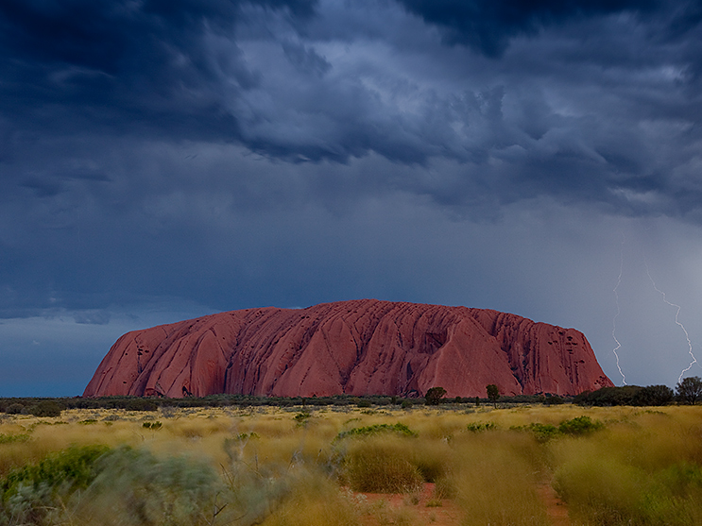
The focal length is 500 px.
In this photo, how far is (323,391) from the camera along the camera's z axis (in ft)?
245

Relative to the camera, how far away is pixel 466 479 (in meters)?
8.77

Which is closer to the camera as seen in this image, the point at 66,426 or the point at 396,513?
the point at 396,513

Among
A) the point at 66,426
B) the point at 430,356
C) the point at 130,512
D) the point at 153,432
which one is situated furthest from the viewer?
the point at 430,356

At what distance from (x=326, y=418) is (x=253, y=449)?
43.5ft

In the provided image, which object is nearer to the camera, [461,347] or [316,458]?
[316,458]

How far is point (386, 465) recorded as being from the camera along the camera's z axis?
1133 centimetres

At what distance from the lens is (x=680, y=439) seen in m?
11.2

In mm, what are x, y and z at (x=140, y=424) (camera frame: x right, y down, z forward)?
(-10837, 8388, 24733)

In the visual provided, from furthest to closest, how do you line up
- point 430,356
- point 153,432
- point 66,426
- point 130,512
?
1. point 430,356
2. point 66,426
3. point 153,432
4. point 130,512

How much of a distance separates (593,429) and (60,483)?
14108mm

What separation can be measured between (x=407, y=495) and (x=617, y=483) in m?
3.61

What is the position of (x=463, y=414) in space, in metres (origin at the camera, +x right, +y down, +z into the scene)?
(5.98, 8.20, 26.60)

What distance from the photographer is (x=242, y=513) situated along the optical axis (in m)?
5.41

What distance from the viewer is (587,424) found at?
15.1 metres

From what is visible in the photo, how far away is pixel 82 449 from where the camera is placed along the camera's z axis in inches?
263

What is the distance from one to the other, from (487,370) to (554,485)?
70.0 metres

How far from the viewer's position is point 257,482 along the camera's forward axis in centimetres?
661

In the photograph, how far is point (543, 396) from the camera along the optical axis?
72.5m

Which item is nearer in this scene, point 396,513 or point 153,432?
point 396,513

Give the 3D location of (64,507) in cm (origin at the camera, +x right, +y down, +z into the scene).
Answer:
(-309, 266, 512)

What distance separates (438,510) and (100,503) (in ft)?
19.5

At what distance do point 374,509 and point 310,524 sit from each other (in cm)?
187
